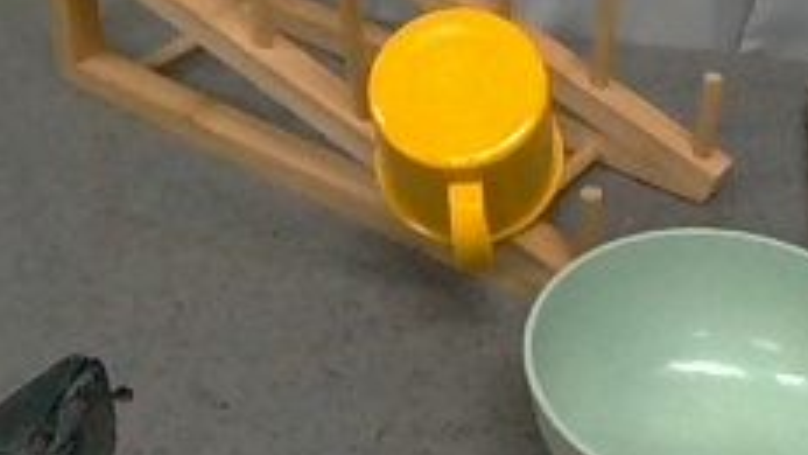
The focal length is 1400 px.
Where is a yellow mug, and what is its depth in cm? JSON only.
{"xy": [470, 159], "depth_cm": 50.6}
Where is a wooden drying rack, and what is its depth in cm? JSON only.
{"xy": [253, 36], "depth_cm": 60.9}
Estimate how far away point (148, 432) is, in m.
0.51
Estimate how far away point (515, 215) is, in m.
0.54
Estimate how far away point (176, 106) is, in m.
0.67
